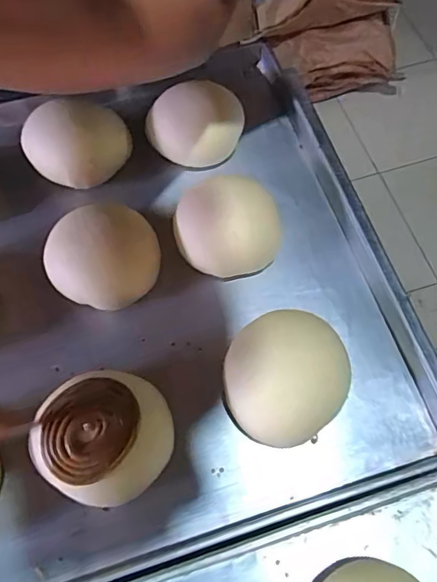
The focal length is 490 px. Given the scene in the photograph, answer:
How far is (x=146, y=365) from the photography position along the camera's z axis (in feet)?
1.35

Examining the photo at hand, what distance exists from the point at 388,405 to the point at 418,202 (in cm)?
142.6

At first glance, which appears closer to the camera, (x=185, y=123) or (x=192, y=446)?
(x=192, y=446)

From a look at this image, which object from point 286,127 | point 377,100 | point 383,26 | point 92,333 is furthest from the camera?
point 377,100

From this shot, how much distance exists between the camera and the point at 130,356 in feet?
1.38

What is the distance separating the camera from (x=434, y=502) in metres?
0.34

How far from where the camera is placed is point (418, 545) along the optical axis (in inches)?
13.21

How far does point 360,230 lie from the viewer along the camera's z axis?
410 millimetres

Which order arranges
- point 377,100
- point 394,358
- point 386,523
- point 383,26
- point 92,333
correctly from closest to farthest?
point 386,523 → point 394,358 → point 92,333 → point 383,26 → point 377,100

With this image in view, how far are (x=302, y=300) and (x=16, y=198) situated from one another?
307mm

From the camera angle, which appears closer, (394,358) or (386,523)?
(386,523)

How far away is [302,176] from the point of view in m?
0.47

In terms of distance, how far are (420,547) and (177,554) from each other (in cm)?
16.9

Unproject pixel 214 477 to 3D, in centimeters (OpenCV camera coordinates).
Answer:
(-0.3, 13.9, 36.5)

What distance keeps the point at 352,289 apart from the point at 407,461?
143 mm

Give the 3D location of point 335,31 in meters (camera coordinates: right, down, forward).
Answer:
(0.342, -0.761, 1.401)

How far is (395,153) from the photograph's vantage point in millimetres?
1729

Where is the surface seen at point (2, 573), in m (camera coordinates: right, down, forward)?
(-0.150, 0.196, 0.346)

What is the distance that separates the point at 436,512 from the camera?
34.1 centimetres

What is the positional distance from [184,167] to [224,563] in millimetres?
344

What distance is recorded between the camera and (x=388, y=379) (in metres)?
0.38

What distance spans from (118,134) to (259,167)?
0.14 metres

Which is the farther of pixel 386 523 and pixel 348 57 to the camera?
pixel 348 57
